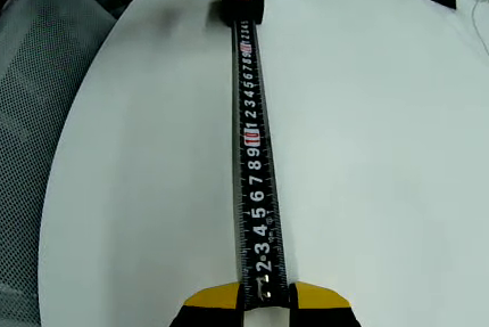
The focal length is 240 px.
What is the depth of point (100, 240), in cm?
13.9
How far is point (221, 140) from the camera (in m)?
0.171
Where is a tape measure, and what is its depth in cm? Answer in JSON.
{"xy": [256, 193], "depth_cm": 13.4}
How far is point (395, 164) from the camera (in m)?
0.160
